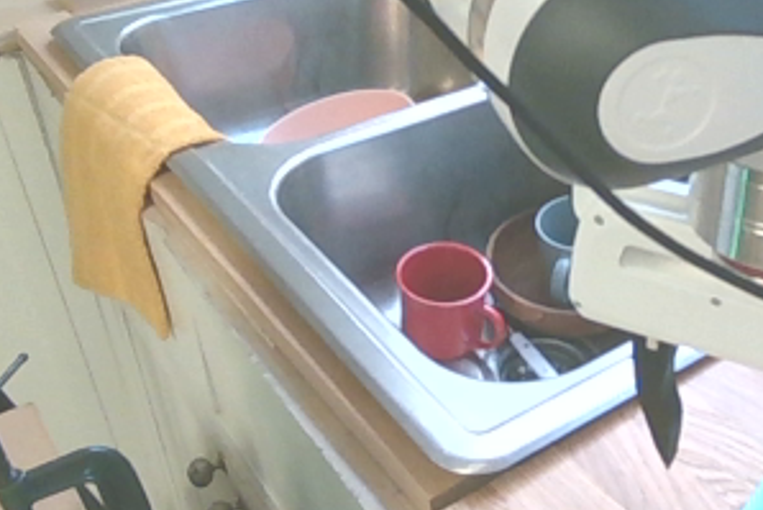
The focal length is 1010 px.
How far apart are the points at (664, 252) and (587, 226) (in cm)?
3.9
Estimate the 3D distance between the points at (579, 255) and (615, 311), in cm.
3.5
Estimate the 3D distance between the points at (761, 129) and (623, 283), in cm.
16.0
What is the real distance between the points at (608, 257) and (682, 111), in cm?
16.3
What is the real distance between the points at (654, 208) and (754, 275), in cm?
5.6
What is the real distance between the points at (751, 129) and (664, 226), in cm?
12.3
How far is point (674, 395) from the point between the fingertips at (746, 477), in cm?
6.8
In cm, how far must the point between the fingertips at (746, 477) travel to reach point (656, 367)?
8.6
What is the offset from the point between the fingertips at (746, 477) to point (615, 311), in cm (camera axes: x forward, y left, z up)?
-4.6, 7.5, 9.3
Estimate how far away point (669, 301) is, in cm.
48.4
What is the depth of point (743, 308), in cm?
46.5
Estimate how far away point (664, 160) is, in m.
0.34
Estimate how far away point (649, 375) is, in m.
0.53
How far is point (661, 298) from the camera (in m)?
0.48
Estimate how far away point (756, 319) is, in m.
0.47
